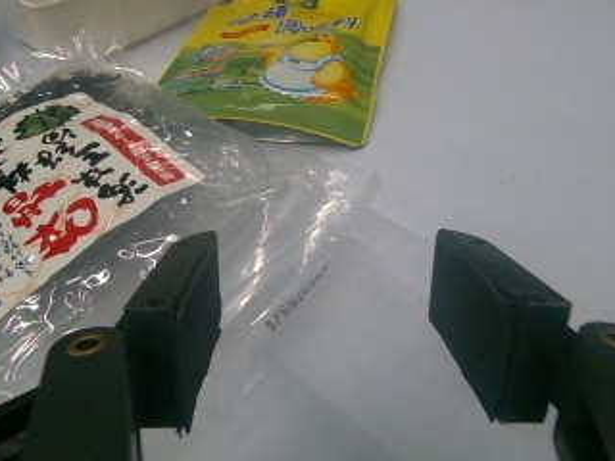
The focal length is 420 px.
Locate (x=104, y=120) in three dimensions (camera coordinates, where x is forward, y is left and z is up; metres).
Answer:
(0.209, 0.104, 0.057)

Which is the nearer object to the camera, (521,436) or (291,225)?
(521,436)

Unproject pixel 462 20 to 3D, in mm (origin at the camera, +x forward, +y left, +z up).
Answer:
(319, -117, 159)

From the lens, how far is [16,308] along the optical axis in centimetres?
14.4

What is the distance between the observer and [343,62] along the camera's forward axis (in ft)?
0.843

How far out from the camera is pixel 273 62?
0.841ft

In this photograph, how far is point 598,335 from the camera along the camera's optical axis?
0.067 m

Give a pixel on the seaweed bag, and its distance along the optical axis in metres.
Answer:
(29, 193), 0.177 metres

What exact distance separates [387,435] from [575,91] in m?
0.226

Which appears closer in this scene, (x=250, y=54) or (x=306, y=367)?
(x=306, y=367)

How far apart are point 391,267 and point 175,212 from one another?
9.3 cm

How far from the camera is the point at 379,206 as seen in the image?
201 mm

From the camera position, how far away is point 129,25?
1.056 ft

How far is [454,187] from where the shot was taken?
20.6cm

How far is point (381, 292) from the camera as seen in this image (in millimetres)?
170

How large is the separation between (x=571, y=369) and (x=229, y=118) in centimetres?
20.4

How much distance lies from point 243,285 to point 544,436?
0.117 meters

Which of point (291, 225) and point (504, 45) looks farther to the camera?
point (504, 45)
